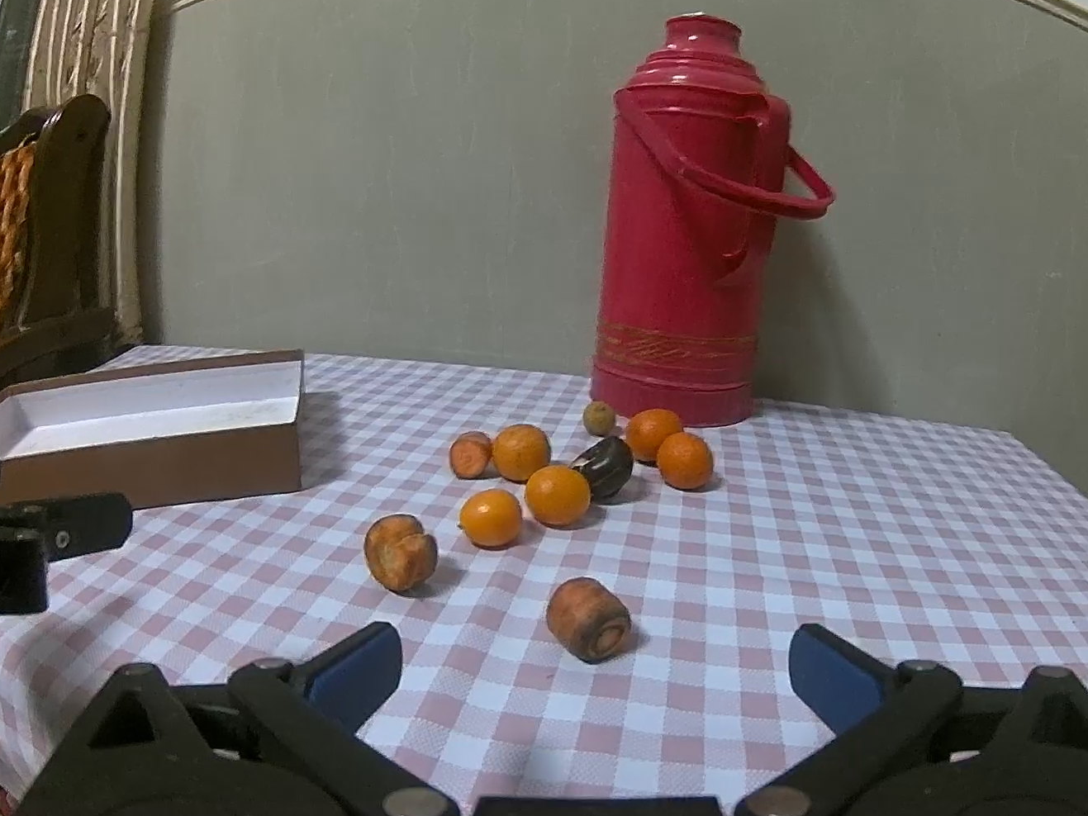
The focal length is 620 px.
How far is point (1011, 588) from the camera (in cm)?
30.6
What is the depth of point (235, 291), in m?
0.701
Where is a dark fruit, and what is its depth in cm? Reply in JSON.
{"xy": [606, 468], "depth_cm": 36.8}
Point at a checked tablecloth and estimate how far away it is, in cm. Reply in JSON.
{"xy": [862, 551], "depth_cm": 34.3}
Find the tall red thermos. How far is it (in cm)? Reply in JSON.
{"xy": [685, 229], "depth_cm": 45.5}
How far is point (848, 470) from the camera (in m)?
0.461
